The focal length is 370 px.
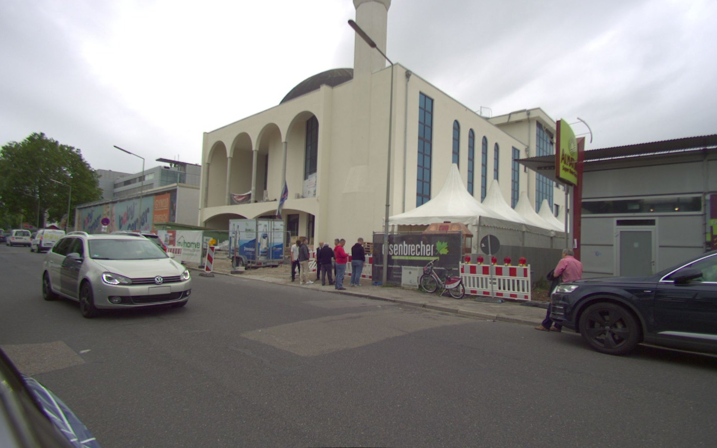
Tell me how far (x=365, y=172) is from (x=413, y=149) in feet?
10.6

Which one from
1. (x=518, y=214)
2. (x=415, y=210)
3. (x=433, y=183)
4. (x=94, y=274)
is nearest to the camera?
(x=94, y=274)

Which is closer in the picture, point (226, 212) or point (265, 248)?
point (265, 248)

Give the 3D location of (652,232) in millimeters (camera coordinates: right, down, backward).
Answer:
(10172, 303, -12641)

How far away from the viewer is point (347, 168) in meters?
23.7

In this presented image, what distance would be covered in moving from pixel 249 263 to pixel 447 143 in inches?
607

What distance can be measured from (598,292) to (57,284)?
9.88m

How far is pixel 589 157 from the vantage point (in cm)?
1376

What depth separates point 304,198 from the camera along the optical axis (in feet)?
92.9

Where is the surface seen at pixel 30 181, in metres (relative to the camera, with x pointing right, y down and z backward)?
(-62.38, -7.77, -71.99)

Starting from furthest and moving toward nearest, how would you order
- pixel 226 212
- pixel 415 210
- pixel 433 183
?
pixel 226 212
pixel 433 183
pixel 415 210

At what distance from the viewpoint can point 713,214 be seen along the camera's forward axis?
1159 centimetres

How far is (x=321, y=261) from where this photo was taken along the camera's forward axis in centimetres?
1415

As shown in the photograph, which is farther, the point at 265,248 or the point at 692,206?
the point at 265,248

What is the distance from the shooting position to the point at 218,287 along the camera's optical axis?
37.3 feet

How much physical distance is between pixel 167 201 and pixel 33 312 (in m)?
39.4

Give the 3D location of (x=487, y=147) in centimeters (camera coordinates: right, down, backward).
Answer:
(1108, -603, -3064)

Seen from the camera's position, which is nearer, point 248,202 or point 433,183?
point 433,183

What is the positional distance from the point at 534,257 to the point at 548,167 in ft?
18.3

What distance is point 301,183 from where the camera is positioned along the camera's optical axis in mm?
29218

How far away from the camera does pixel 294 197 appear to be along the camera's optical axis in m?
29.2

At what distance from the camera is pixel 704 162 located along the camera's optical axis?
11871 millimetres

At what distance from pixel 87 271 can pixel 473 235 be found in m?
12.4
